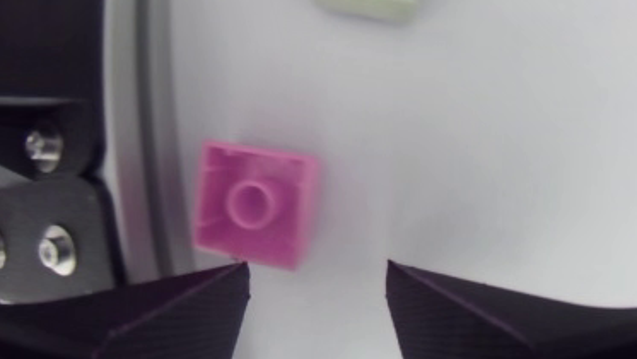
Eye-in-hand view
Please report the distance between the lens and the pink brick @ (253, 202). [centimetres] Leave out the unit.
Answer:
10.9
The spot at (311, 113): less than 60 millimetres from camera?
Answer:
no
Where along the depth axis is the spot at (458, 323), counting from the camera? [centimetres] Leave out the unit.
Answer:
7.3
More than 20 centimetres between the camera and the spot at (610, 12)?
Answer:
no
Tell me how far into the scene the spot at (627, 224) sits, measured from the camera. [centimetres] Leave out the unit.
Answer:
10.6
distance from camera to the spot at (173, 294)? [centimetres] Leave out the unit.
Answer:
7.7
